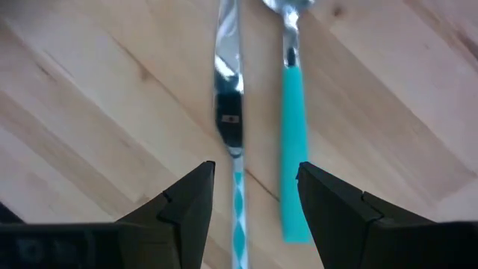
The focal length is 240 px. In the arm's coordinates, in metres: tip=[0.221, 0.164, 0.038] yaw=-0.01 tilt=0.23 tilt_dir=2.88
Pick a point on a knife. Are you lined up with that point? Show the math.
Knife: pixel (230, 112)
Spot straight below the gripper: (270, 138)
Gap right in the image ≈ -0.025 m
Gap up in the image ≈ 0.017 m
Image right, in the arm's axes = (cos(yaw), sin(yaw)) = (cos(-0.01), sin(-0.01)) = (1.000, -0.010)
Image up, in the arm's axes = (-sin(yaw), cos(yaw)) = (0.010, 1.000)
Move = gap right × image right + gap up × image up = -0.025 × (1.000, -0.010) + 0.017 × (0.010, 1.000) = (-0.025, 0.017) m
Target = tip + move = (0.221, 0.164) + (-0.025, 0.017) = (0.196, 0.181) m
Distance to move = √((-0.025)² + 0.017²) = 0.030 m
Lined up (within 0.02 m)? 0.030 ≥ 0.02, so no
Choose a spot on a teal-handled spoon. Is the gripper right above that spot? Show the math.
Teal-handled spoon: pixel (295, 150)
Spot straight below the gripper: (270, 138)
Gap right in the image ≈ 0.016 m
Gap up in the image ≈ -0.004 m
Image right, in the arm's axes = (cos(yaw), sin(yaw)) = (cos(-0.01), sin(-0.01)) = (1.000, -0.010)
Image up, in the arm's axes = (-sin(yaw), cos(yaw)) = (0.010, 1.000)
Move = gap right × image right + gap up × image up = 0.016 × (1.000, -0.010) + (-0.004) × (0.010, 1.000) = (0.016, -0.004) m
Target = tip + move = (0.221, 0.164) + (0.016, -0.004) = (0.237, 0.160) m
Distance to move = √(0.016² + (-0.004)²) = 0.016 m
Lined up (within 0.02 m)? 0.016 < 0.02, so yes
